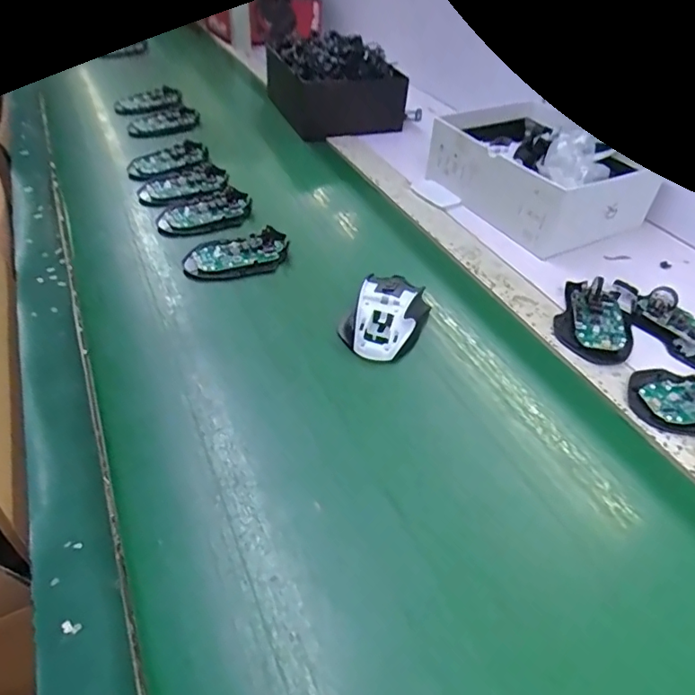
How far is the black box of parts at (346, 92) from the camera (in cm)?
88.1
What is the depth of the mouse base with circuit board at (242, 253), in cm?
57.1
